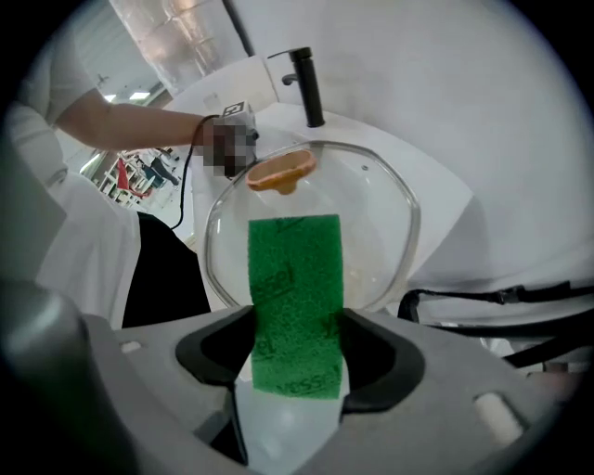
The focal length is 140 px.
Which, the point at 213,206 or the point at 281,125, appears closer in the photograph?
the point at 213,206

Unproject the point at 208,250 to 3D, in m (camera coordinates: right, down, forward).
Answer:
(-0.151, 0.023, 0.212)

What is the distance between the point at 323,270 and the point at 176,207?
2929mm

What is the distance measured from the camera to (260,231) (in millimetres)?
105

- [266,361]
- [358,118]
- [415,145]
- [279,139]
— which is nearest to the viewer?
[266,361]

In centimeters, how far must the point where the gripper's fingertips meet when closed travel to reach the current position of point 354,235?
11.5

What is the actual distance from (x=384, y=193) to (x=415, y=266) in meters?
0.11

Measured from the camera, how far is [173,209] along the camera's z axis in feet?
6.70

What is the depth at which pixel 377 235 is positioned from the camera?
6.35 inches

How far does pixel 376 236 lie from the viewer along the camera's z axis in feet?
0.53

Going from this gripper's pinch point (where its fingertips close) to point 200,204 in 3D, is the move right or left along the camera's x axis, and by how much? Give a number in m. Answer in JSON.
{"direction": "left", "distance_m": 0.210}

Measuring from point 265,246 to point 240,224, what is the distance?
14.0cm

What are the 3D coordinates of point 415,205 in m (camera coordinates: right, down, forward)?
(0.156, -0.042, 0.153)

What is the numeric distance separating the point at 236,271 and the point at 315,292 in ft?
0.44

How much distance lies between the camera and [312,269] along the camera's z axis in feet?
0.34

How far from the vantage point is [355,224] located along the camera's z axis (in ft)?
0.58

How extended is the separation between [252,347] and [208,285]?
0.13 meters

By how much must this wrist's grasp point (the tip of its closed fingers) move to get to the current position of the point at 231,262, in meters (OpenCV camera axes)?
(-0.094, -0.016, 0.092)

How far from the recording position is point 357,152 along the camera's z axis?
8.51 inches

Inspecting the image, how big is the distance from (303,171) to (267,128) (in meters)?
0.39

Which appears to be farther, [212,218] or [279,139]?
[279,139]

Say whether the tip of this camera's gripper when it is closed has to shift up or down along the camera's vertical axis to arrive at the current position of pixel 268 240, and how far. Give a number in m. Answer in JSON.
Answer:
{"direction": "up", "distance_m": 0.050}

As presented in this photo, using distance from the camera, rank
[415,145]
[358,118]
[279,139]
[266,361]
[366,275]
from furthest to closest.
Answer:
[279,139] → [358,118] → [415,145] → [366,275] → [266,361]

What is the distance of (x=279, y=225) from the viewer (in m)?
0.10

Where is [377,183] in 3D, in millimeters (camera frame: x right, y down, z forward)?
(118, -81, 186)

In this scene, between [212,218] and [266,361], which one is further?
[212,218]

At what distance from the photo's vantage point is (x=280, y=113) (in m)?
0.39
